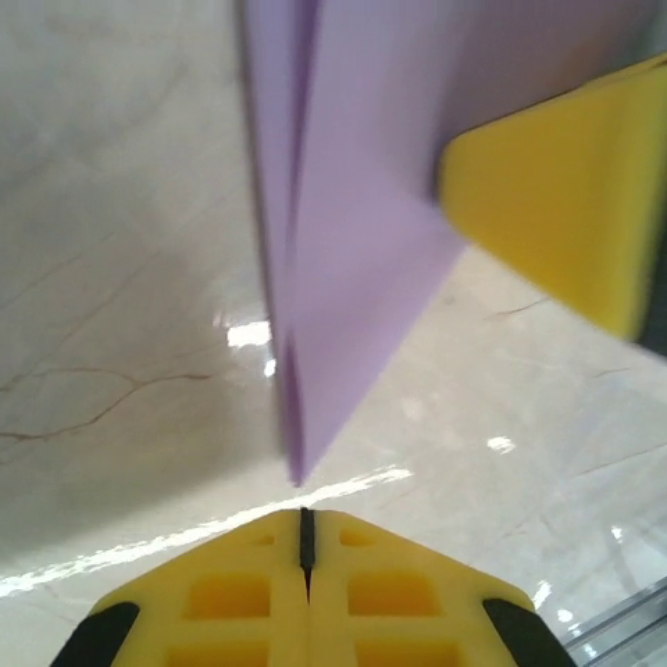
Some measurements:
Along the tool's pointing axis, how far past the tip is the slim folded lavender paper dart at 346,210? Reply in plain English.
The forward offset of the slim folded lavender paper dart at 346,210 from the gripper's fingertips along the approach axis is 2.5cm.

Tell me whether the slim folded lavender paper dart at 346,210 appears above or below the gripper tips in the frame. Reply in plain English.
In the frame, the slim folded lavender paper dart at 346,210 is above the gripper tips.

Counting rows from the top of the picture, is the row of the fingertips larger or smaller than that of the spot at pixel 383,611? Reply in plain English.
The row number is smaller for the fingertips.

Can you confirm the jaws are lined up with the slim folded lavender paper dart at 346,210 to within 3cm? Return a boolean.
false

